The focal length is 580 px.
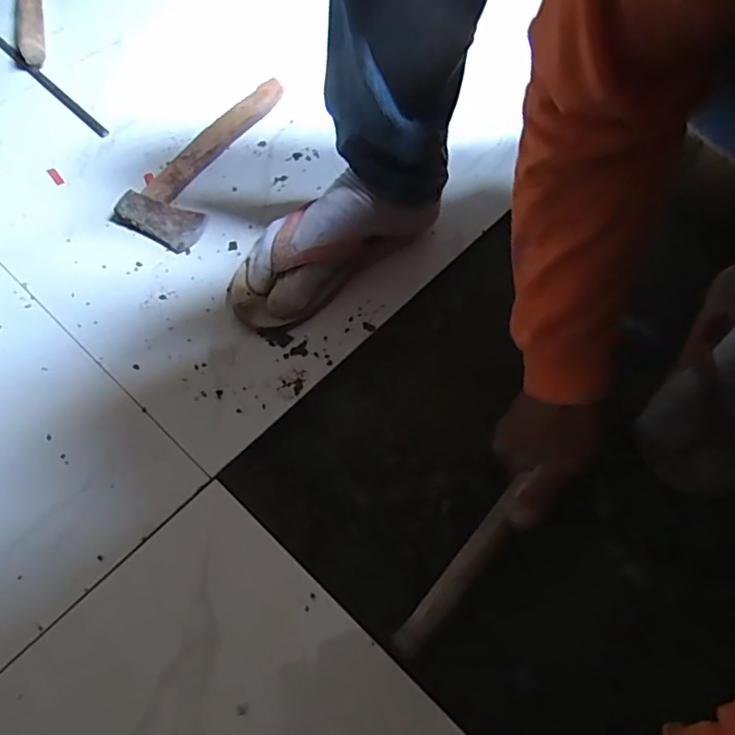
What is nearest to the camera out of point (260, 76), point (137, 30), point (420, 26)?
point (420, 26)

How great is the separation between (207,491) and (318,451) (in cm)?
10.5

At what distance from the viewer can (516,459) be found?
0.48 metres

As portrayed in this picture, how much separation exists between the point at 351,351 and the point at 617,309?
22.8 centimetres

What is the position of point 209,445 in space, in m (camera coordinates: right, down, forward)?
(-0.142, 0.069, 0.494)

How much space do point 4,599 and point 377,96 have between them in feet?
1.63

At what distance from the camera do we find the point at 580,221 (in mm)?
400

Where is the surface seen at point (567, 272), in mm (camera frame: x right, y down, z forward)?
(130, -64, 417)

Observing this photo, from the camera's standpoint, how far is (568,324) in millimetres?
432

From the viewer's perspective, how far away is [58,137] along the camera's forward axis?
27.27 inches

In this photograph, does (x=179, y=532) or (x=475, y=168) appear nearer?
(x=179, y=532)

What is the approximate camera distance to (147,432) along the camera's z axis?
49.3 cm

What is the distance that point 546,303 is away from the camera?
426 mm

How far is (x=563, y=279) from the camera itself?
41.9 centimetres

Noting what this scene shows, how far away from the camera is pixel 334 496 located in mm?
507

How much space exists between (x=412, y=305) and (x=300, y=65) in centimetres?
71.5

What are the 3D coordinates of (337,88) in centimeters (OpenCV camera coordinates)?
(-2.9, -24.0, 49.8)

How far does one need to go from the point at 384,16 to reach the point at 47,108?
0.54 meters

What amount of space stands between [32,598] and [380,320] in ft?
1.29

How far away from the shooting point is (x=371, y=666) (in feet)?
1.38

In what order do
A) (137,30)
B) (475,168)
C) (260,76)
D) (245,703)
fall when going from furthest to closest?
(260,76) > (137,30) > (475,168) > (245,703)

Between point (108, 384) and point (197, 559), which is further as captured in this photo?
point (108, 384)

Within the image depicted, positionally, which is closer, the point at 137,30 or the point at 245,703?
the point at 245,703
